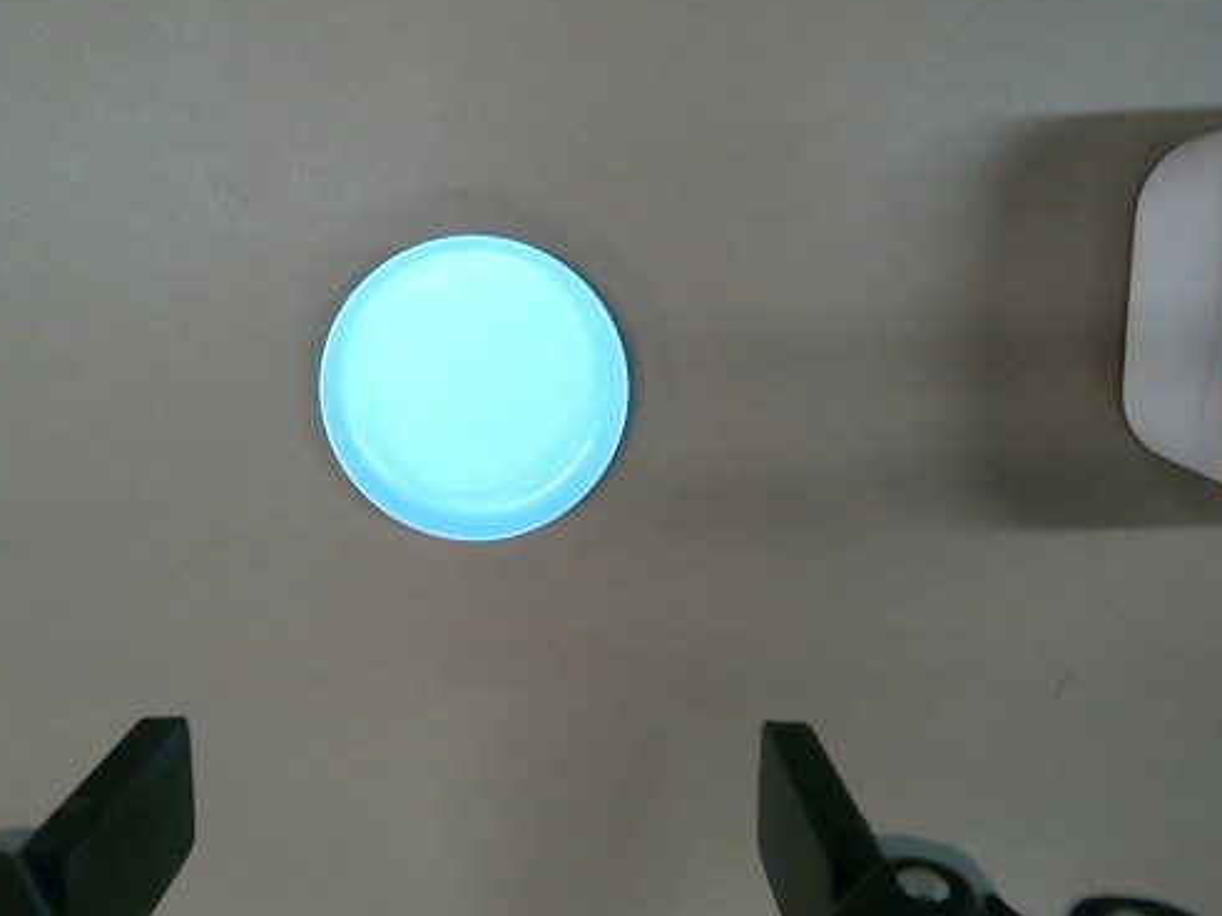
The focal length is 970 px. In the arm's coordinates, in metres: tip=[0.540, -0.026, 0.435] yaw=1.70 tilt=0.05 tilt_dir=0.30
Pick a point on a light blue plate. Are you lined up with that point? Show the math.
Light blue plate: at (474, 362)
Going straight down, the gripper lands at: (513, 416)
Gap right in the image: about -0.024 m
Gap up in the image: about 0.034 m
Image right, in the arm's axes = (cos(yaw), sin(yaw)) = (cos(1.70), sin(1.70)) = (-0.129, 0.992)
Image up, in the arm's axes = (-sin(yaw), cos(yaw)) = (-0.992, -0.129)
Move = gap right * image right + gap up * image up = -0.024 * (-0.129, 0.992) + 0.034 * (-0.992, -0.129) = (-0.031, -0.028) m
Goal = tip + move = (0.540, -0.026) + (-0.031, -0.028) = (0.509, -0.054) m
Length of the move = sqrt((-0.031)^2 + (-0.028)^2) = 0.042 m
Lined up (within 0.02 m)? 0.042 >= 0.02, so no
